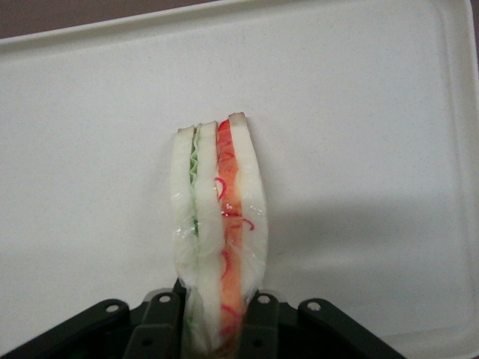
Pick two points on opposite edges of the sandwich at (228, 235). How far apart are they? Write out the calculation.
True span ≈ 4.3 cm
Opposite edges: (173, 239), (267, 233)
Span in pixels = sqrt((267 - 173)^2 + (239 - 233)^2) = 94 px
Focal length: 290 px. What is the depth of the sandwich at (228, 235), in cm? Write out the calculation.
Distance from the camera = focal length * true span / span in pixels = 290 * 4.3 / 94 = 13.3 cm
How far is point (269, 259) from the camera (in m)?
0.207
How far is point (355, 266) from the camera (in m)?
0.207
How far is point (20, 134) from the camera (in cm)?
20.5
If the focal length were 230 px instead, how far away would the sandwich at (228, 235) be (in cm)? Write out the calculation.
Distance from the camera = focal length * true span / span in pixels = 230 * 4.3 / 94 = 10.5 cm
